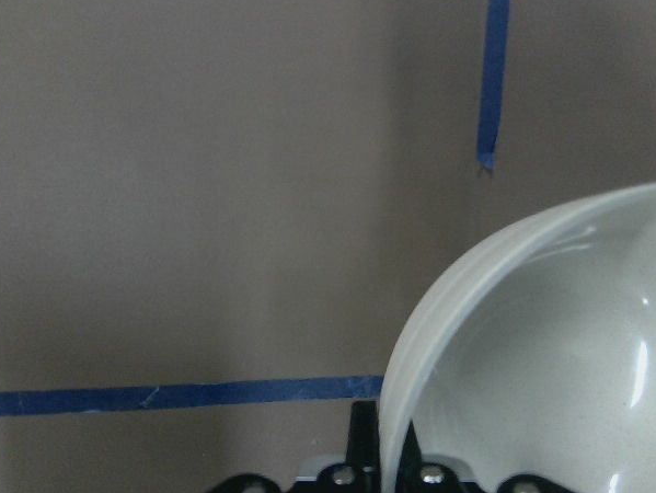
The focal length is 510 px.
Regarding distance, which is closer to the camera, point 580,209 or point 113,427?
point 580,209

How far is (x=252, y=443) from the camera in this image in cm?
20.9

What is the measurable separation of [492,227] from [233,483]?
0.149 metres

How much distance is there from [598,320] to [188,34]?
183 millimetres

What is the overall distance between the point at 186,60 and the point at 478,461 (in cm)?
18.5

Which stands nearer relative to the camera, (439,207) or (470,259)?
(470,259)

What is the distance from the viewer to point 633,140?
21.9cm

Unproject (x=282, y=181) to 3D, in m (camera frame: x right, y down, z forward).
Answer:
(-0.018, -0.025, 0.196)

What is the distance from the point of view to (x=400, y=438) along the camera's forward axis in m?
0.132

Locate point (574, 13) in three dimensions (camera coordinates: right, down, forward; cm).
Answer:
(10.1, -9.6, 20.5)

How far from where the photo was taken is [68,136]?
0.594ft

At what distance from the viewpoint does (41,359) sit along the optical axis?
0.191m

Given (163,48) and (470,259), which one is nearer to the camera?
(470,259)

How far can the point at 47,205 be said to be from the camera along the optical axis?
18.3 centimetres

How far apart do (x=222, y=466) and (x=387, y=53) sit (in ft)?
0.584

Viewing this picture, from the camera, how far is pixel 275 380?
20.7 cm

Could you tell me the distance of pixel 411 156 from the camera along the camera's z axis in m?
0.203

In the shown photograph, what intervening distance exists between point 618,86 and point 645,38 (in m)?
0.023

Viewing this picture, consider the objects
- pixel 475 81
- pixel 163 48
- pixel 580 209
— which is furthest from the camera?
pixel 475 81

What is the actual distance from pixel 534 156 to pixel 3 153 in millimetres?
203

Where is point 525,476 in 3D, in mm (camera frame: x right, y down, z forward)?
(42, 49, 107)

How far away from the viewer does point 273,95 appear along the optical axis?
0.190 meters

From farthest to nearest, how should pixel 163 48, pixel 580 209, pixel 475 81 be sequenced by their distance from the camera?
pixel 475 81, pixel 163 48, pixel 580 209
